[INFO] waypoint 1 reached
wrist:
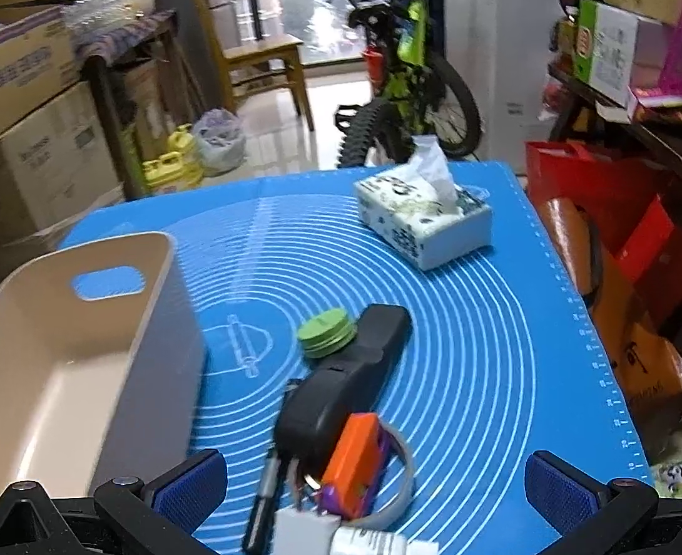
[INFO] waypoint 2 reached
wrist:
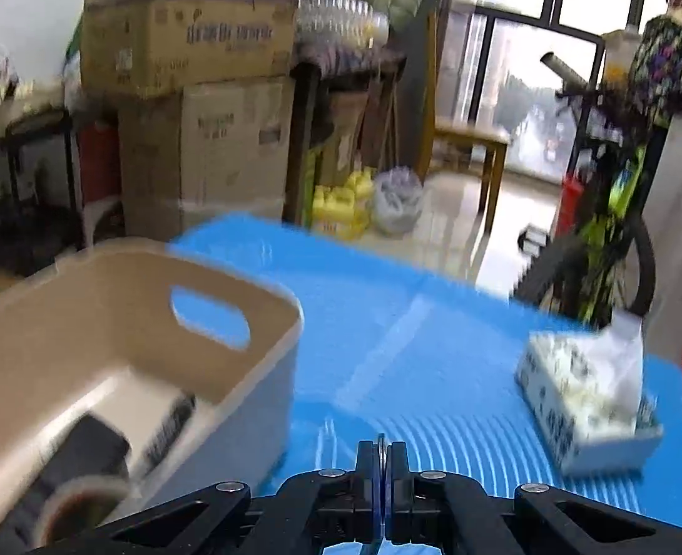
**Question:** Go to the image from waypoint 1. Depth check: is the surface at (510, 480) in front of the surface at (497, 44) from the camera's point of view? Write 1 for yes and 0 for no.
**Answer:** 1

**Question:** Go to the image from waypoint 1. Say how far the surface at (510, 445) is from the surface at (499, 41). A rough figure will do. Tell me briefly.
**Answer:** Best guess: 133 cm.

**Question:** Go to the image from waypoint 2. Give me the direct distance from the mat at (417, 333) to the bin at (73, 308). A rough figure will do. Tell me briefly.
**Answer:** My estimate is 34 cm.

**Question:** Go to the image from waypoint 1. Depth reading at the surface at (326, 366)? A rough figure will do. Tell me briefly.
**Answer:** It's roughly 35 cm from the lens.

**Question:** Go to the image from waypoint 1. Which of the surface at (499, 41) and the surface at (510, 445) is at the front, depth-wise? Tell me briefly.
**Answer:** The surface at (510, 445) is in front.

